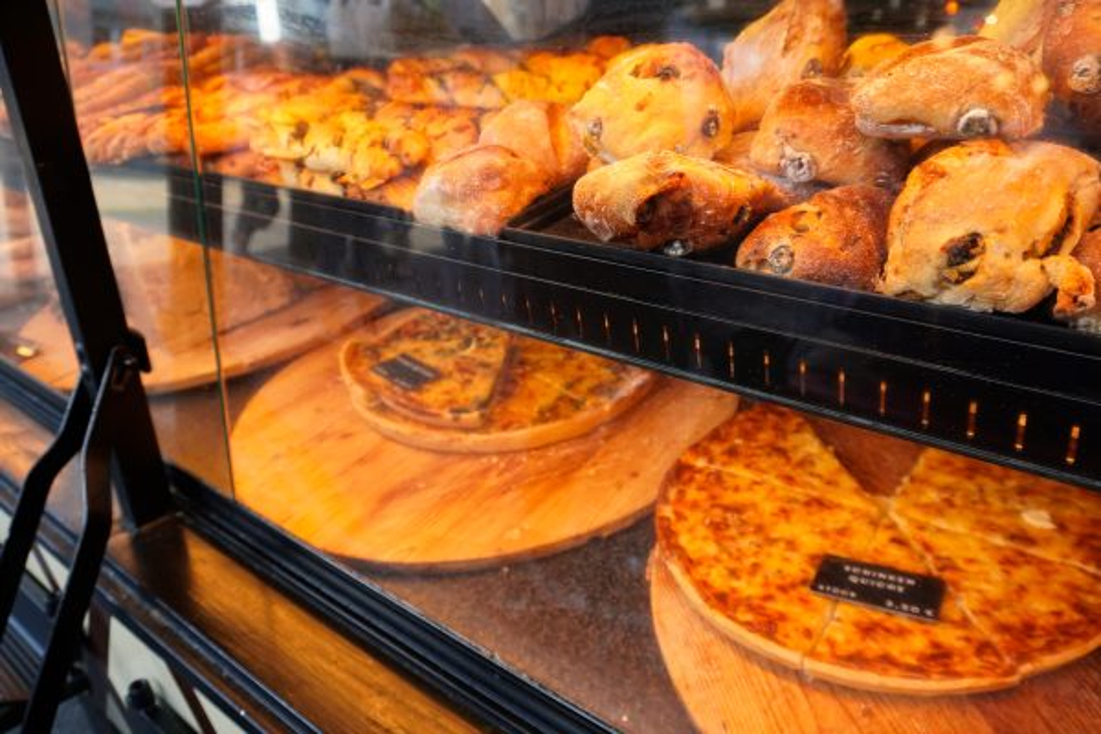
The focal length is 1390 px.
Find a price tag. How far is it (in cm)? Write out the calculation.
Pixel: (879, 588)
Opposite edges: (815, 575), (942, 600)
Size in the image = √((942 − 815)² + (600 − 575)²) = 129 px
Actual size ≈ 8.8 cm
Depth = focal length × actual size ÷ size in the image = 1390 × 8.8 ÷ 129 = 94.8 cm
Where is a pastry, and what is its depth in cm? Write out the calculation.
Pixel: (514, 397)
Opposite edges: (342, 371), (643, 397)
Size in the image = √((643 − 342)² + (397 − 371)²) = 302 px
Actual size ≈ 26.4 cm
Depth = focal length × actual size ÷ size in the image = 1390 × 26.4 ÷ 302 = 121.5 cm
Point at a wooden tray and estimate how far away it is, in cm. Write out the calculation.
Pixel: (448, 489)
Opposite edges: (235, 474), (723, 419)
Size in the image = √((723 − 235)² + (474 − 419)²) = 491 px
Actual size ≈ 39.7 cm
Depth = focal length × actual size ÷ size in the image = 1390 × 39.7 ÷ 491 = 112.4 cm
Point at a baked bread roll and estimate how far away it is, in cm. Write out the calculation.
Pixel: (670, 202)
Opposite edges: (573, 202), (777, 200)
Size in the image = √((777 − 573)² + (202 − 200)²) = 204 px
Actual size ≈ 11.0 cm
Depth = focal length × actual size ÷ size in the image = 1390 × 11.0 ÷ 204 = 75.0 cm
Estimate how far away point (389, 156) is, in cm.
96.9
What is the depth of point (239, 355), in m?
1.324
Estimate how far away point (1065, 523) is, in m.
0.992
